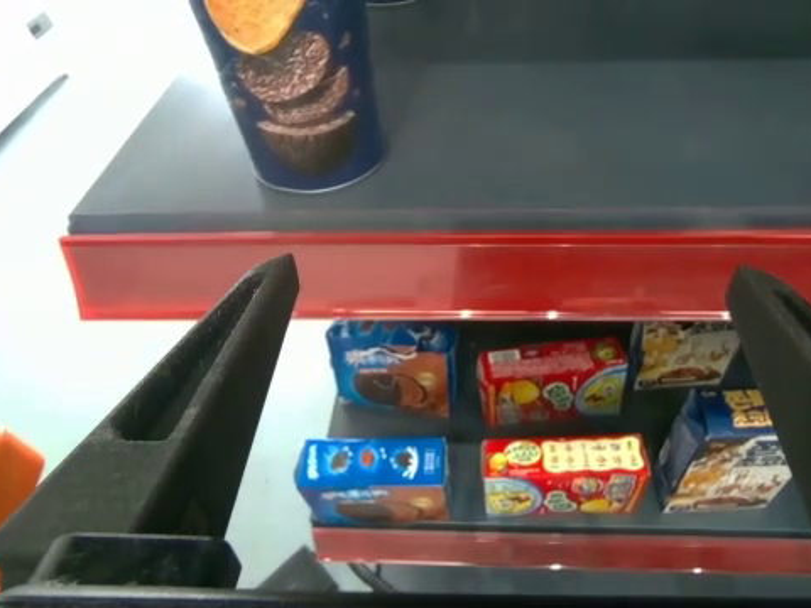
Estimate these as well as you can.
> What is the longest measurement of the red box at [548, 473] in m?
Roughly 0.140 metres.
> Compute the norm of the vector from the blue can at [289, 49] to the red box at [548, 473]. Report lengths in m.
Roughly 0.378 metres.
